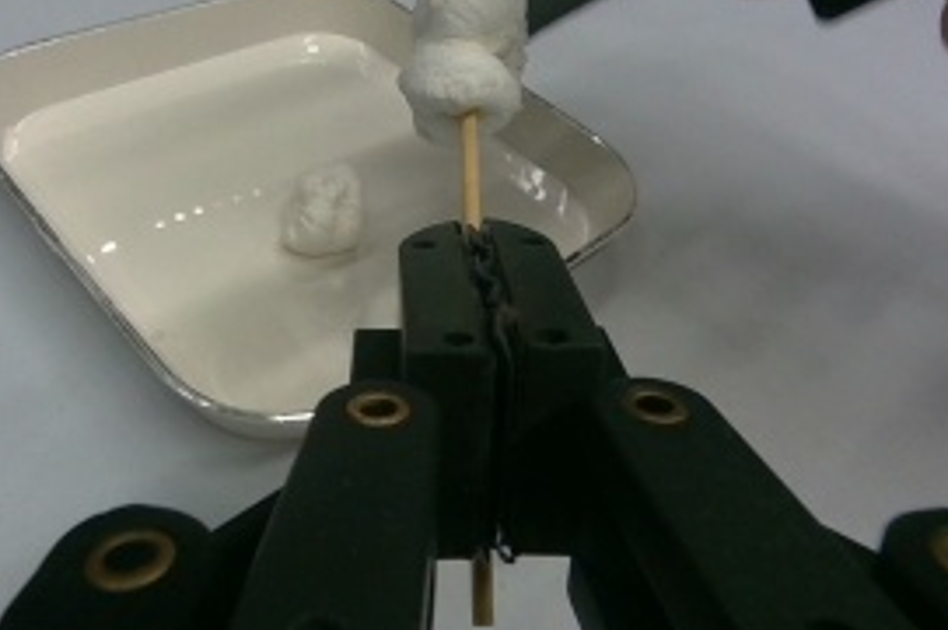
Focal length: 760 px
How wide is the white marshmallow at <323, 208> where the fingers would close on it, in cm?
2.0

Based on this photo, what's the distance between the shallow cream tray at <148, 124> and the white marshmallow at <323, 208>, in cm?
7.1

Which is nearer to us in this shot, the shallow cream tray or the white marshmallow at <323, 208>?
white marshmallow

